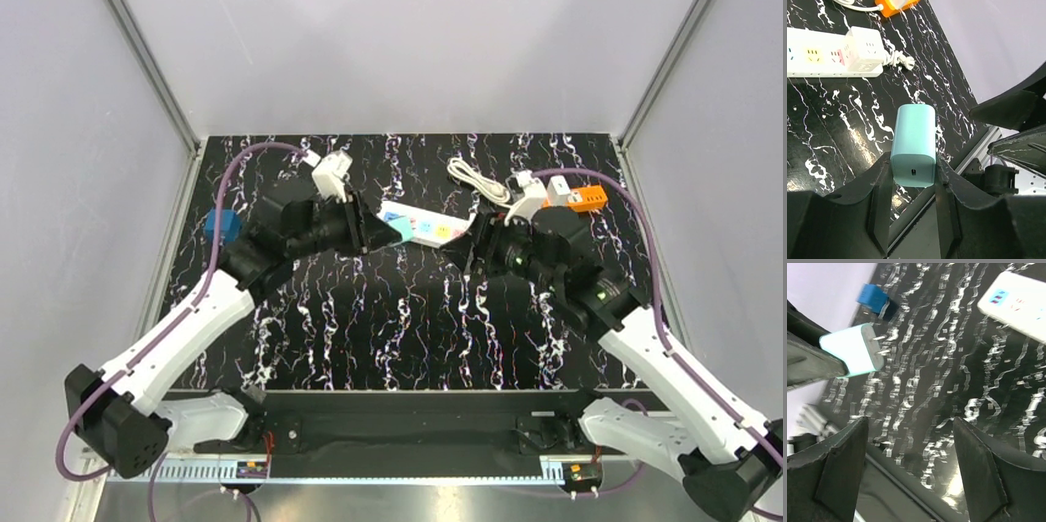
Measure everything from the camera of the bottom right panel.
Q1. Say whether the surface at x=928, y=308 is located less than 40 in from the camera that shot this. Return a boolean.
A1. true

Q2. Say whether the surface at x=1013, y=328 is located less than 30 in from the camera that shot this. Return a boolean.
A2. true

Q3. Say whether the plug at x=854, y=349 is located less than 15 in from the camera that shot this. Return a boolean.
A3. true

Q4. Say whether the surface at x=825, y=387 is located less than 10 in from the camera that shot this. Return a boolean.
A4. false

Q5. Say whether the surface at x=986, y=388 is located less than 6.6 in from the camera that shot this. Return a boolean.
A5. false

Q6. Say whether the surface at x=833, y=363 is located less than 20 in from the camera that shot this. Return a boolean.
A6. true

